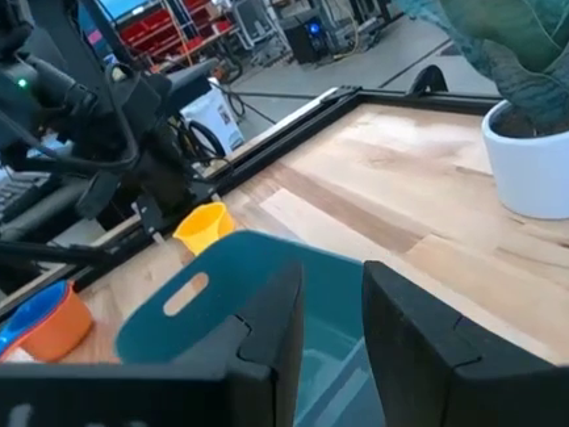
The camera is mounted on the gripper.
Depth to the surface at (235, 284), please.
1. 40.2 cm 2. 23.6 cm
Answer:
1
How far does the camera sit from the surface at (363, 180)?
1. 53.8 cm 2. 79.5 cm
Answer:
1
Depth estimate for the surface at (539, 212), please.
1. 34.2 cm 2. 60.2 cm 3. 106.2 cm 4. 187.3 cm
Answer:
1
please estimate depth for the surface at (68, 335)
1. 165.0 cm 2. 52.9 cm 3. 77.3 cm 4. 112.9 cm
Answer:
2
